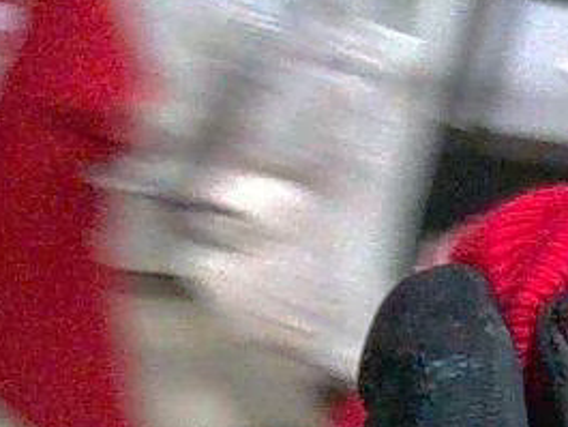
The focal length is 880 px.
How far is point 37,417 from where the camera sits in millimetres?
848

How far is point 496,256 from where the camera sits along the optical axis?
88 mm

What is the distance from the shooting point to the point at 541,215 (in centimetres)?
9.1

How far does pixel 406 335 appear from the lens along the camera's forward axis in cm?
7.5
